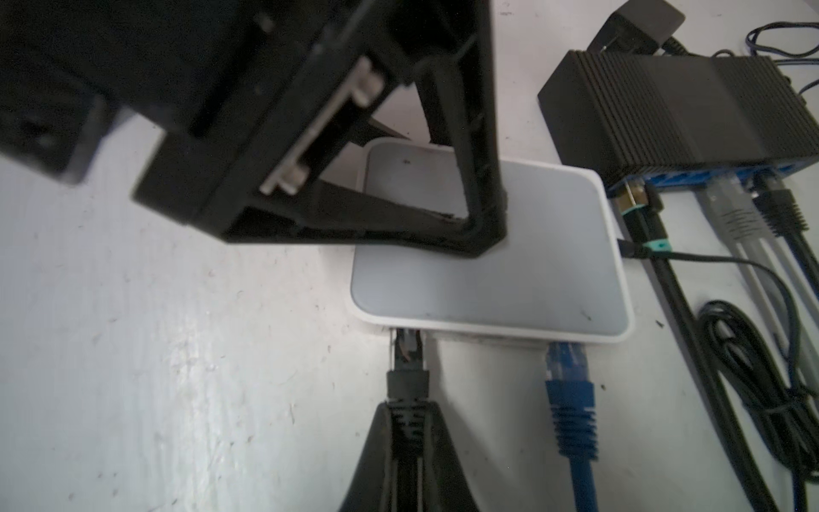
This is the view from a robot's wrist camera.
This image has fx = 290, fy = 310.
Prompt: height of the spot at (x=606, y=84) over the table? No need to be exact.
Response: 0.03 metres

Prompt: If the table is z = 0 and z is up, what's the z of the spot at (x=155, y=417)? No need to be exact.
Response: 0.00 metres

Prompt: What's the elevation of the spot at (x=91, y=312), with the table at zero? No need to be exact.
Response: 0.00 metres

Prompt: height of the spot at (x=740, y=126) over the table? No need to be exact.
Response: 0.03 metres

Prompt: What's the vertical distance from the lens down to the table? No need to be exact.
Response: 0.11 metres

